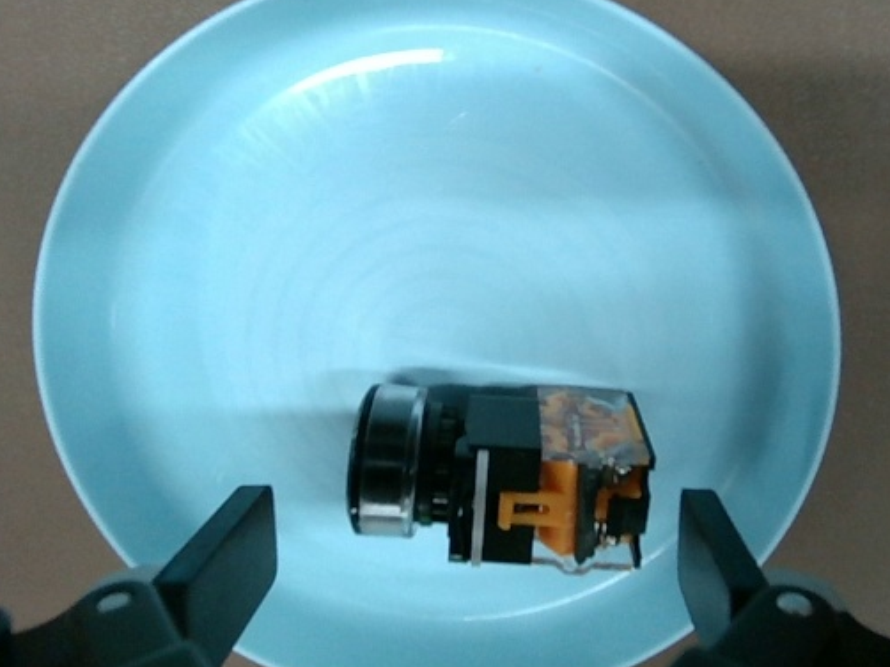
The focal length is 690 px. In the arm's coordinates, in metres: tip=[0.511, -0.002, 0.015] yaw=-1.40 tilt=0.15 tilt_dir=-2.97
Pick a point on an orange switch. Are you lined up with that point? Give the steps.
Orange switch: at (516, 474)
Going straight down, the gripper lands at: (476, 526)
Gap right in the image: about 0.010 m
Gap up in the image: about 0.023 m
Image right, in the arm's axes = (cos(yaw), sin(yaw)) = (cos(-1.40), sin(-1.40)) = (0.170, -0.985)
Image up, in the arm's axes = (-sin(yaw), cos(yaw)) = (0.985, 0.170)
Move = gap right * image right + gap up * image up = 0.010 * (0.170, -0.985) + 0.023 * (0.985, 0.170) = (0.024, -0.006) m
New position = tip + move = (0.511, -0.002) + (0.024, -0.006) = (0.535, -0.008) m
Length of the move = sqrt(0.024^2 + (-0.006)^2) = 0.025 m
Lined up (within 0.02 m)? 0.025 >= 0.02, so no
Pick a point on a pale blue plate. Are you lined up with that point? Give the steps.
Pale blue plate: at (444, 187)
Going straight down, the gripper lands at: (476, 526)
Gap right in the image: about -0.005 m
Gap up in the image: about 0.080 m
Image right, in the arm's axes = (cos(yaw), sin(yaw)) = (cos(-1.40), sin(-1.40)) = (0.170, -0.985)
Image up, in the arm's axes = (-sin(yaw), cos(yaw)) = (0.985, 0.170)
Move = gap right * image right + gap up * image up = -0.005 * (0.170, -0.985) + 0.080 * (0.985, 0.170) = (0.078, 0.019) m
New position = tip + move = (0.511, -0.002) + (0.078, 0.019) = (0.589, 0.017) m
Length of the move = sqrt(0.078^2 + 0.019^2) = 0.080 m
Lined up (within 0.02 m)? 0.080 >= 0.02, so no
